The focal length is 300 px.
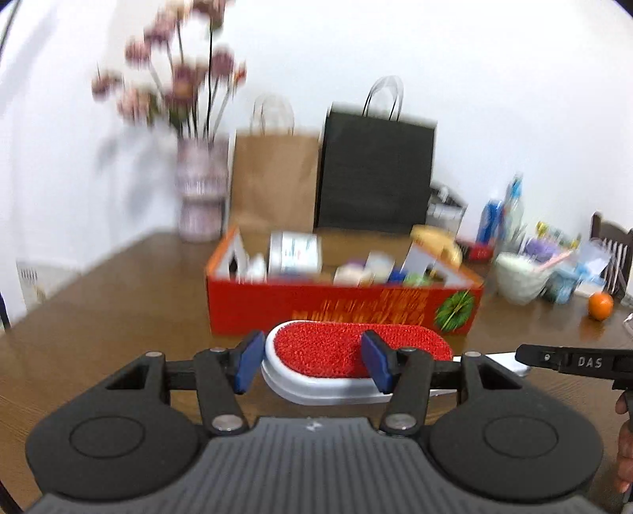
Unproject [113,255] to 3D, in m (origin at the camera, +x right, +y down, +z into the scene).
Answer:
(-0.411, -0.017, 0.500)

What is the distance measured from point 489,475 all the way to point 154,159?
87.7cm

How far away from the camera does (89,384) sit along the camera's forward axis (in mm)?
194

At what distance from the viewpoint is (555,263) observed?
0.46m

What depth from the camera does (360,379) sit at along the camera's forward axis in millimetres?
139

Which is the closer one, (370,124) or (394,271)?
(394,271)

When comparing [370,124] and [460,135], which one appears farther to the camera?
[460,135]

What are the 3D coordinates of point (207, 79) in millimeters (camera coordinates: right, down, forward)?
(-223, -383, 498)

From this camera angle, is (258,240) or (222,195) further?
(222,195)

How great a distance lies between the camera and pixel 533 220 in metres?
0.80

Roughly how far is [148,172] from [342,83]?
0.58 meters

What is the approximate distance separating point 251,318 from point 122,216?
695 millimetres

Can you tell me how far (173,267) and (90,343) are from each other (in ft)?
0.81

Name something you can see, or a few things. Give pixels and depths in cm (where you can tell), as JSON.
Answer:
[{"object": "black paper bag", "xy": [376, 174], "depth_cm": 63.4}, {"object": "wooden chair", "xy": [611, 237]}, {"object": "brown paper bag", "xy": [273, 182], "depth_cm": 67.1}]

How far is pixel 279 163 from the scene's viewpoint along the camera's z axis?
0.66 m

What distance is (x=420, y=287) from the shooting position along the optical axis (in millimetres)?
313

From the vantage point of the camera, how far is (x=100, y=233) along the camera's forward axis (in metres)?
0.75

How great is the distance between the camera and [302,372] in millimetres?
138
